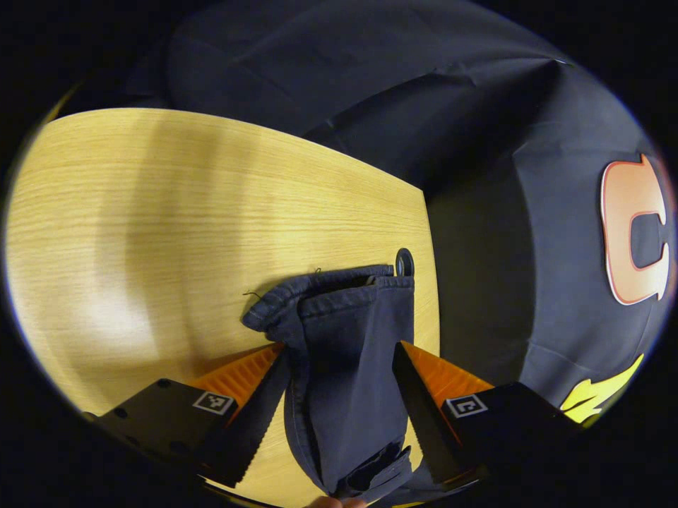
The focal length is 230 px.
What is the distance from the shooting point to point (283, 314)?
0.147m

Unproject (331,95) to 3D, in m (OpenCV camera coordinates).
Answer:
(-0.021, -0.374, 0.361)

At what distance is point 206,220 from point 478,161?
1.327 ft

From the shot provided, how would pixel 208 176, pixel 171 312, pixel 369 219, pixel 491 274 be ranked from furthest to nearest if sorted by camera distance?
pixel 491 274 > pixel 369 219 > pixel 208 176 > pixel 171 312

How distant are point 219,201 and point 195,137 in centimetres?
6.3

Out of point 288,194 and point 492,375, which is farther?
point 492,375

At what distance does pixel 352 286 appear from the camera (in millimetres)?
208

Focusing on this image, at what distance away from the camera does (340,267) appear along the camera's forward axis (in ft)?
0.714

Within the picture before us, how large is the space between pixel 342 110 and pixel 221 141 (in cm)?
37.1

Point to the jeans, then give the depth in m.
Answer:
[345,353], 0.168 m

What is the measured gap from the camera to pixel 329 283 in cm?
18.7

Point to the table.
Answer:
[168,225]

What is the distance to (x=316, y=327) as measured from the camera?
0.518 feet

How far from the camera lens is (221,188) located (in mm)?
136

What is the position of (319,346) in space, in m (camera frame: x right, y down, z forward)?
(-0.015, 0.079, 0.158)

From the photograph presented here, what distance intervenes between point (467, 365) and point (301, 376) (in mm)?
388

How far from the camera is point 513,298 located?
0.921 ft

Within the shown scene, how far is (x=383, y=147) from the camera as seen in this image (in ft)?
1.467

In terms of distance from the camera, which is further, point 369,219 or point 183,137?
point 369,219
